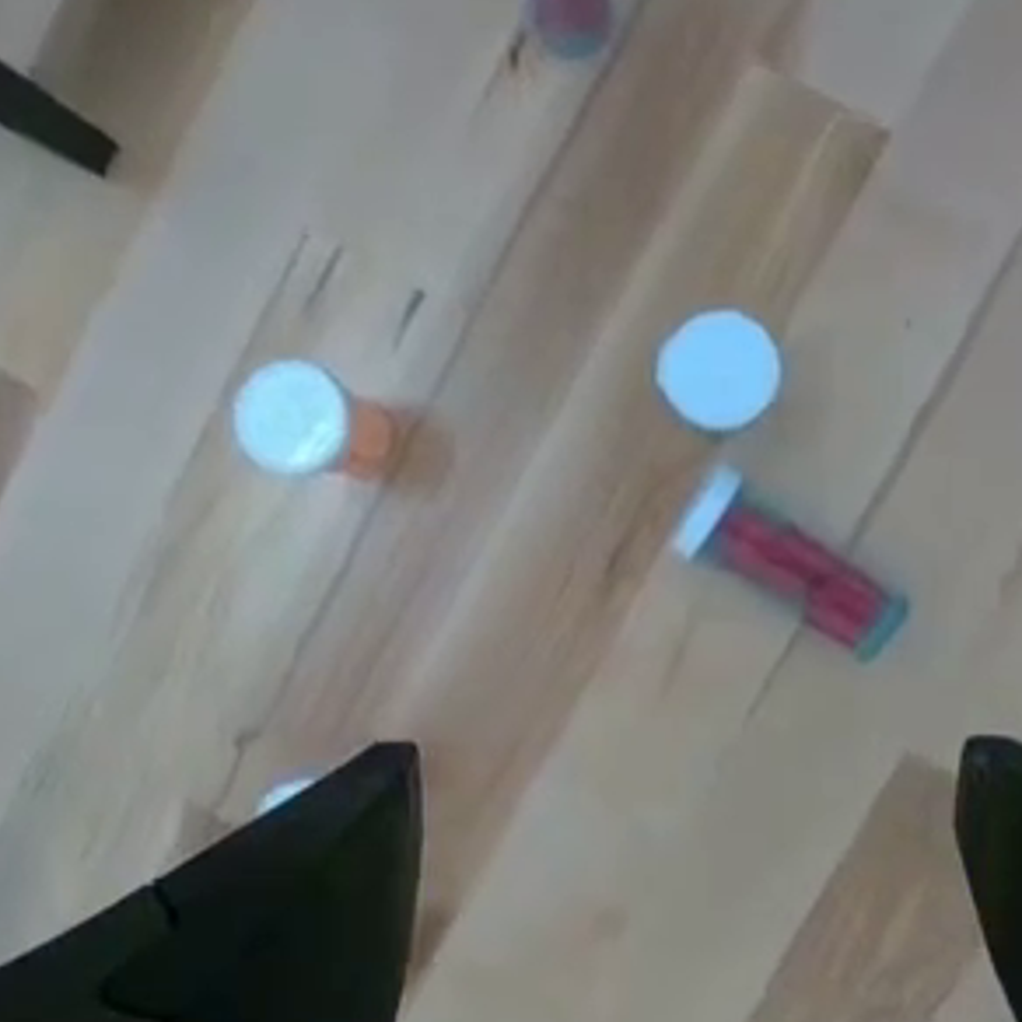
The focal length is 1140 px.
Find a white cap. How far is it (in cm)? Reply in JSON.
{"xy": [719, 355], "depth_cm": 25.4}
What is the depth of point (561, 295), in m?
0.317
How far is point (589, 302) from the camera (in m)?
0.316
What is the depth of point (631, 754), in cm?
32.3
